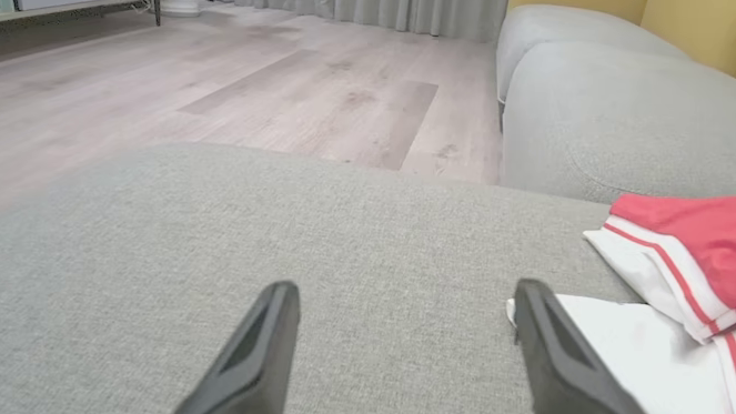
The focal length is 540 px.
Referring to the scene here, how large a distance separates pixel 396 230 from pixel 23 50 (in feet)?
7.74

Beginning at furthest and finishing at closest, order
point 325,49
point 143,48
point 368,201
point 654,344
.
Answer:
point 325,49
point 143,48
point 368,201
point 654,344

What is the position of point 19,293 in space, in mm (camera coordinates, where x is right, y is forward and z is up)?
(-178, 281, -45)

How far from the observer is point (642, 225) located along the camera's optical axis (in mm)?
340

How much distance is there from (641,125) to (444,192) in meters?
0.46

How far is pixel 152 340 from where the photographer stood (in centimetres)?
25.1

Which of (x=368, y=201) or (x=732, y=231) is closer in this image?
(x=732, y=231)

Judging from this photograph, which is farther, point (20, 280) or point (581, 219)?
point (581, 219)

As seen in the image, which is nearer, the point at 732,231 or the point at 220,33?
the point at 732,231

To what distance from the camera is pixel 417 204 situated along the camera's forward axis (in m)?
0.40

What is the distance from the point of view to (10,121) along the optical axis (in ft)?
4.98

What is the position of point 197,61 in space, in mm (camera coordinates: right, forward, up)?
(-690, 2298, 586)

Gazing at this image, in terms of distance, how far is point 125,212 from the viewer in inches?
14.46

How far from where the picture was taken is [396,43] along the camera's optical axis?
317.1 cm

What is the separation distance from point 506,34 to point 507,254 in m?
2.05

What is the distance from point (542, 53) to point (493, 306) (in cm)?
124.9

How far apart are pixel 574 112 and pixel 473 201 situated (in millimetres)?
492

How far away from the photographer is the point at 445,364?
244mm

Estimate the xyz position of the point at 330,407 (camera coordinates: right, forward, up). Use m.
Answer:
(-0.016, 0.220, -0.084)

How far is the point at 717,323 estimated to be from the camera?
0.747 ft

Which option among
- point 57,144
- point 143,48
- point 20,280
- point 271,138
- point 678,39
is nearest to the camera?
point 20,280

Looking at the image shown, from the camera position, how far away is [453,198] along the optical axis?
423 millimetres

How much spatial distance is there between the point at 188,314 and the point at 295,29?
10.442ft
